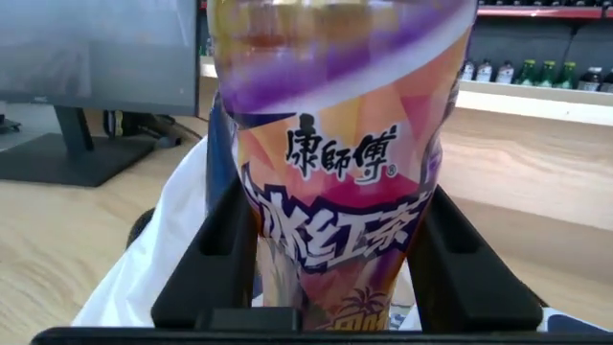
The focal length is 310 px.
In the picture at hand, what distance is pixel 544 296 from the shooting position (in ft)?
1.076

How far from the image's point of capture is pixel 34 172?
0.518 meters

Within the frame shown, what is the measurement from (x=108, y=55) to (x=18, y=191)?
0.255 metres

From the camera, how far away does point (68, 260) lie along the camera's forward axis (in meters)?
0.347

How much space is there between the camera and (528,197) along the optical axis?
417 millimetres

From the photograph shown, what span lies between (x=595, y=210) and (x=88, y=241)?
2.049 ft

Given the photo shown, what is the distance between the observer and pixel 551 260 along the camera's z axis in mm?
378

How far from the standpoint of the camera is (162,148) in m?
0.641

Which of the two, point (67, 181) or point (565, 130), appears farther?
point (67, 181)

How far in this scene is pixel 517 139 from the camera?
39.6 centimetres

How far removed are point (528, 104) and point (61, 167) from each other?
678mm

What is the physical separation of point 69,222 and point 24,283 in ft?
0.359

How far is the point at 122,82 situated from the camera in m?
0.449

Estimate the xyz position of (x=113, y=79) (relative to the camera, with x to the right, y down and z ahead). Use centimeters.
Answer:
(-27.6, -13.6, 45.0)

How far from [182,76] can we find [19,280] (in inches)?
11.71

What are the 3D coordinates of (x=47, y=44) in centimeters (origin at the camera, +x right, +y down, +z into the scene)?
(-37.9, -19.0, 45.9)

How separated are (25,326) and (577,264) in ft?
1.882

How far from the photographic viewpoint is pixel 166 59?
436 mm

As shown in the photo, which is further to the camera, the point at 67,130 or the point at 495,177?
the point at 67,130

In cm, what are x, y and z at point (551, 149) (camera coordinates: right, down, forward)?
(30.2, -3.0, 38.5)

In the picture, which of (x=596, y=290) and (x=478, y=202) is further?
(x=478, y=202)
